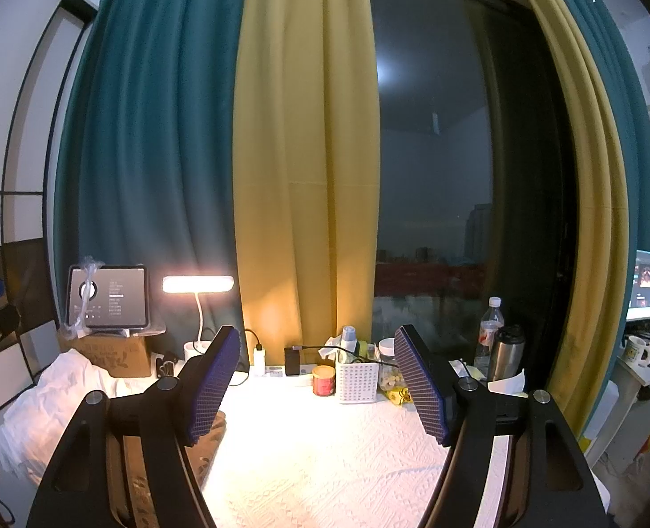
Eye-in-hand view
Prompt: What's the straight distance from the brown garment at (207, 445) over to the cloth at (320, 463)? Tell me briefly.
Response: Approximately 8.2 inches.

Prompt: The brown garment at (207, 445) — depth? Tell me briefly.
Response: About 15.4 inches from the camera.

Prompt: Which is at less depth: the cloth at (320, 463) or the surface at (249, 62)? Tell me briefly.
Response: Closer: the cloth at (320, 463)

